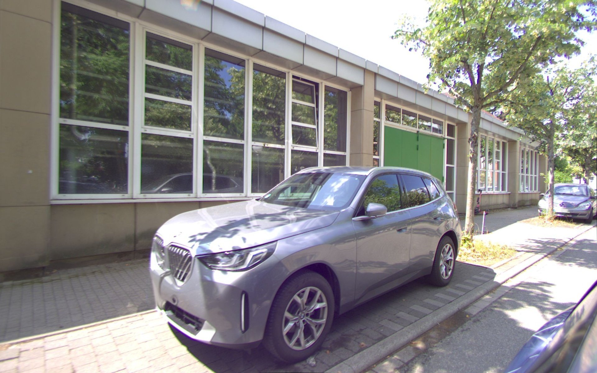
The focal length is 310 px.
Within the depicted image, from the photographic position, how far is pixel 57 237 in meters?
4.71

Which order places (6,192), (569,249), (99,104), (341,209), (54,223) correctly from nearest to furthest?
(341,209), (6,192), (54,223), (99,104), (569,249)

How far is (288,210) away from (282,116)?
495cm

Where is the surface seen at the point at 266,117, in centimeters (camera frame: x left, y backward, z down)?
(68, -741, -151)

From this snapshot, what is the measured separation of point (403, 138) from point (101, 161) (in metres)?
9.53

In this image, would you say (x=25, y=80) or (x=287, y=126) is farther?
(x=287, y=126)

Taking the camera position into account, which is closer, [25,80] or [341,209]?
[341,209]

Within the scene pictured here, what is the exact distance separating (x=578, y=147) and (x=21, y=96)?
23126 millimetres

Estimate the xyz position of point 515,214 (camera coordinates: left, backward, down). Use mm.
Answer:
(-10719, -15000, 1450)

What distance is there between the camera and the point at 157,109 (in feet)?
20.2

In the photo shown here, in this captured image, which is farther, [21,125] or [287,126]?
[287,126]

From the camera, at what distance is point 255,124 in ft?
24.1

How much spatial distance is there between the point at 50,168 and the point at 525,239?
10.6 metres

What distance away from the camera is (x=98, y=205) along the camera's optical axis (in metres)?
5.04

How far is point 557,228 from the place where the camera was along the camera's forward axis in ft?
35.2

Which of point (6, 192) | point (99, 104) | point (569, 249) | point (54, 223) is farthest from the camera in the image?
point (569, 249)

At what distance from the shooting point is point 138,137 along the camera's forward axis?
5566 millimetres

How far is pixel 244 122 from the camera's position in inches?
271

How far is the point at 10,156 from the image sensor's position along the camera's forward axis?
160 inches

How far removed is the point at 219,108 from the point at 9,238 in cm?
421

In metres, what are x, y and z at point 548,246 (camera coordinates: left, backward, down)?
(-6.07, -7.37, 1.45)

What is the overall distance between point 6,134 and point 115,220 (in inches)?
72.5

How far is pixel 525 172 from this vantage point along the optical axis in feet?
70.0
